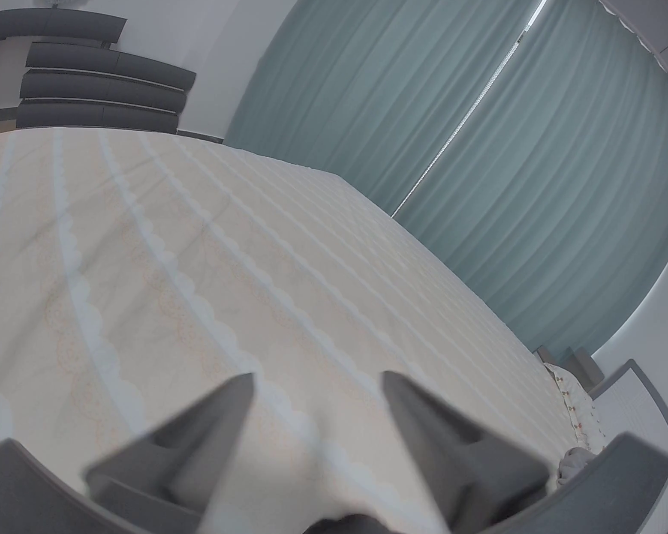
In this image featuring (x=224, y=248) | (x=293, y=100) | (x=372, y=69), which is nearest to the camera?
(x=224, y=248)

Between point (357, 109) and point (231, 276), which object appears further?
point (357, 109)

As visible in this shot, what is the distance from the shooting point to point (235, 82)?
1.394 metres

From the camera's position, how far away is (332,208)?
1.826 ft

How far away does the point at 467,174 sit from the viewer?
3.557 feet

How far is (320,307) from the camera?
23.8cm

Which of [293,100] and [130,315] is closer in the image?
[130,315]

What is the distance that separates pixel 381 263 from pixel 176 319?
0.389 m

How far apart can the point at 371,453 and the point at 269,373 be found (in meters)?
0.100

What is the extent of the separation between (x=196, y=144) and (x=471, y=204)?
1298mm

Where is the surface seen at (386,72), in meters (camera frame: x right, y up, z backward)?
(0.344, 1.195, -1.081)

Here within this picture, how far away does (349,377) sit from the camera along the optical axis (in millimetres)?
187

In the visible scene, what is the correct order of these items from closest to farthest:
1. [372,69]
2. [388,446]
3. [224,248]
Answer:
[388,446]
[224,248]
[372,69]

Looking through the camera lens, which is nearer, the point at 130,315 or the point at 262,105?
the point at 130,315

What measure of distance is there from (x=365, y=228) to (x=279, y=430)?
532mm

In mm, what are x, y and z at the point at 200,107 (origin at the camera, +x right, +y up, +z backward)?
(-1066, 1308, -1370)

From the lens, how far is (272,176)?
494mm

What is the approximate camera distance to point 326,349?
198mm

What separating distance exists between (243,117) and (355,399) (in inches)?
83.89

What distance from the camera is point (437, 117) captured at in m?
1.059

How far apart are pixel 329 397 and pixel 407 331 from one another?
0.183 metres

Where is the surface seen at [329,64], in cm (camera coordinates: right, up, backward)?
(-0.1, 139.2, -119.0)

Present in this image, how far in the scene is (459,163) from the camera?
1.088 m
